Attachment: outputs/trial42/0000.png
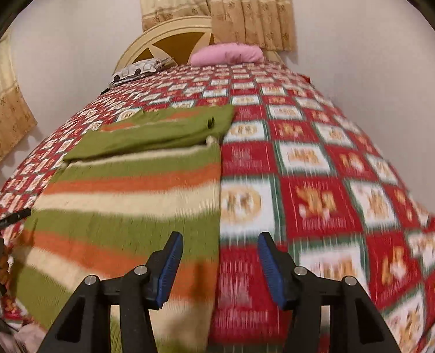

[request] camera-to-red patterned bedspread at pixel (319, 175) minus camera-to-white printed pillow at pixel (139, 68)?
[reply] around -1071 millimeters
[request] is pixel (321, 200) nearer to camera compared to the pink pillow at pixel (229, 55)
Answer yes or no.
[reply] yes
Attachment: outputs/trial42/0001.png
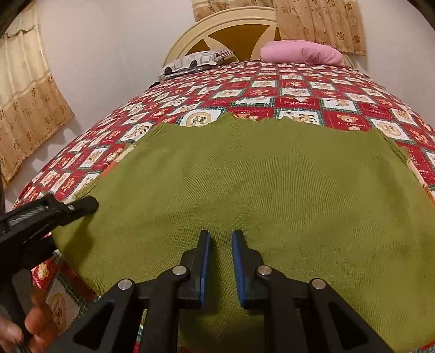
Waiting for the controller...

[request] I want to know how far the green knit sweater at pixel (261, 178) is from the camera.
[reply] around 162 millimeters
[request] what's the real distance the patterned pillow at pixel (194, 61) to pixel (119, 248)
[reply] around 1426 millimeters
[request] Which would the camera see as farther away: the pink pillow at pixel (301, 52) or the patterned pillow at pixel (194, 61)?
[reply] the patterned pillow
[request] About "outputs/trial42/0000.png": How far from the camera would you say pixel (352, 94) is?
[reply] around 1214 millimeters
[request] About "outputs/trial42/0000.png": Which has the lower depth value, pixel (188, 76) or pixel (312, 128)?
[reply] pixel (312, 128)
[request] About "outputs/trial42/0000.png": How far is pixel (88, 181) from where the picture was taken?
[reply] around 261 millimeters
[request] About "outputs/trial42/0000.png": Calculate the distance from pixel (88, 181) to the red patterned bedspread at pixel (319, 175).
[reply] around 373 millimeters
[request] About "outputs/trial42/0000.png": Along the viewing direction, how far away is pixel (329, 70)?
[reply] around 1390 millimeters
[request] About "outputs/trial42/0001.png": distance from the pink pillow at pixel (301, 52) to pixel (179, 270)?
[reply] around 1179 millimeters
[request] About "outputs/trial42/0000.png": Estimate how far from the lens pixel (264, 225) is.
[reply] around 172 millimeters
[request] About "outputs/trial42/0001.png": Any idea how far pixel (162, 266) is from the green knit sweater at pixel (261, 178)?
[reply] around 113 millimeters
